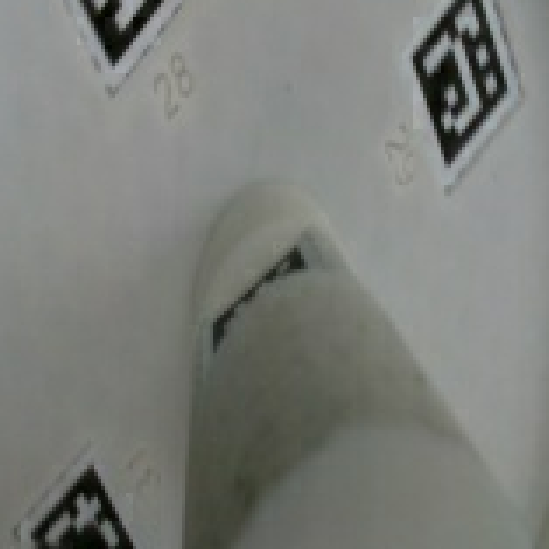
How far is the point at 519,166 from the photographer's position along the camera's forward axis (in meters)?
0.154

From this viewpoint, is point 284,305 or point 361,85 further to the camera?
point 361,85

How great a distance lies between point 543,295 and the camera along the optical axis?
0.161 m

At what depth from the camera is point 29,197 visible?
141 millimetres

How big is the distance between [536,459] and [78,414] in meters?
0.136

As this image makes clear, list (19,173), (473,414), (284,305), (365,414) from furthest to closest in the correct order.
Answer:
(473,414) > (19,173) > (284,305) > (365,414)

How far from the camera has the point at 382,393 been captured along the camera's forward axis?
0.219ft

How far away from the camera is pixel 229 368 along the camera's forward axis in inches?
3.41

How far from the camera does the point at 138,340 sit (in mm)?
150

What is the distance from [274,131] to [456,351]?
0.066 metres

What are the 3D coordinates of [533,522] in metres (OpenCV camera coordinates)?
(0.083, 0.045, 0.172)

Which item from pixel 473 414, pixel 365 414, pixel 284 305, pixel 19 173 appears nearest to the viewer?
pixel 365 414

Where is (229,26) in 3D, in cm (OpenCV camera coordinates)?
(-1.1, -3.5, 14.0)

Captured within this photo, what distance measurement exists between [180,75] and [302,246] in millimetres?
44

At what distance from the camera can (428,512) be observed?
6.0 cm

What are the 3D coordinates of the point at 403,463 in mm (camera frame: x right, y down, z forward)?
(14, 12, 60)

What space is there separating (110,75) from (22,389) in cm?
5.2

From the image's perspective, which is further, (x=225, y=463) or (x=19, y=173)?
(x=19, y=173)

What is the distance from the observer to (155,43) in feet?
0.456

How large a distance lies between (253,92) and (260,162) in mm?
10

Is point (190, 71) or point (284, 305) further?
point (190, 71)

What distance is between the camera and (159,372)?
0.152 meters

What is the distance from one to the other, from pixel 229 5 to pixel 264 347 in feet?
0.241
